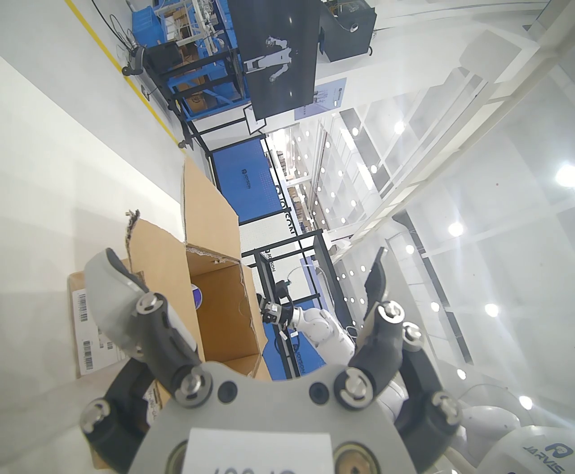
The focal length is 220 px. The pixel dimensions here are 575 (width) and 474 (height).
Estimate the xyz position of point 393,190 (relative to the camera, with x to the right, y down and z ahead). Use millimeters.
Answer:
(2692, -1148, 4803)

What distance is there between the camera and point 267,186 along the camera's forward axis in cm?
343.0

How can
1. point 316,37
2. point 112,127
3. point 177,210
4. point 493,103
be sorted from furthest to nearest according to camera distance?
point 493,103, point 316,37, point 112,127, point 177,210

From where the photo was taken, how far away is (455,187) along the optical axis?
425.2cm

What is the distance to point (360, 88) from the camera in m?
3.384

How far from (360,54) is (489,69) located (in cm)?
206.9

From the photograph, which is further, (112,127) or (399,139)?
(399,139)

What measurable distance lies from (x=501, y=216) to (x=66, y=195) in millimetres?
5459

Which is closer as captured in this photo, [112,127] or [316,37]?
[112,127]

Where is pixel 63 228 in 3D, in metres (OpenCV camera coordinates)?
(-0.277, -0.016, 0.266)

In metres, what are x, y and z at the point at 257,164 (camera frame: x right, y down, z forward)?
(-0.297, -1.274, 3.563)

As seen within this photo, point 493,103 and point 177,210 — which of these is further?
point 493,103

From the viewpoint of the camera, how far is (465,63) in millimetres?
3169

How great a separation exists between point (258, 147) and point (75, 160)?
11.960 feet

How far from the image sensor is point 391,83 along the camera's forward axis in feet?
11.233

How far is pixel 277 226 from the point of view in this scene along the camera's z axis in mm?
3254

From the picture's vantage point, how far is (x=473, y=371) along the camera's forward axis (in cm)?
416.0

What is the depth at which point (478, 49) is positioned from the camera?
295.8cm

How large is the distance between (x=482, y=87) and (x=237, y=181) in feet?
15.105

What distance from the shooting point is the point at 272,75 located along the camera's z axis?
2280mm

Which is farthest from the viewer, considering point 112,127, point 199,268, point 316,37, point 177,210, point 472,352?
point 472,352

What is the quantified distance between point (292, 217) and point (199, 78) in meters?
2.141

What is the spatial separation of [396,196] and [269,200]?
127.08 inches
